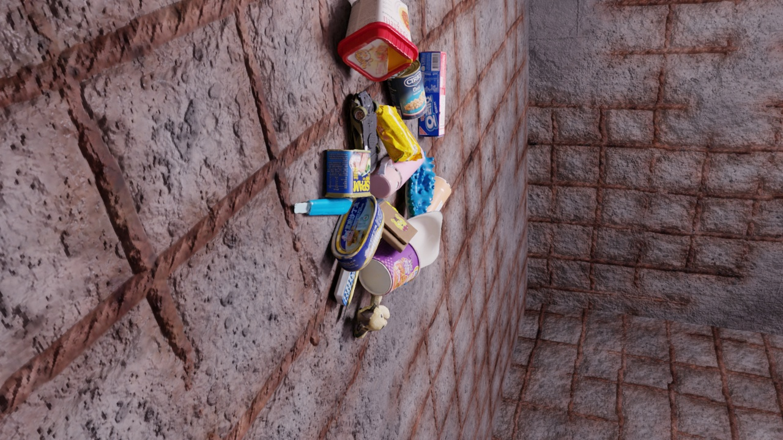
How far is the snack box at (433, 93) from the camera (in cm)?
140.0
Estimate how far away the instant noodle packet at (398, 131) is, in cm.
113.3
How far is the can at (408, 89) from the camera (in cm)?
120.3
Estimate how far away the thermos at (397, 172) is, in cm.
119.2
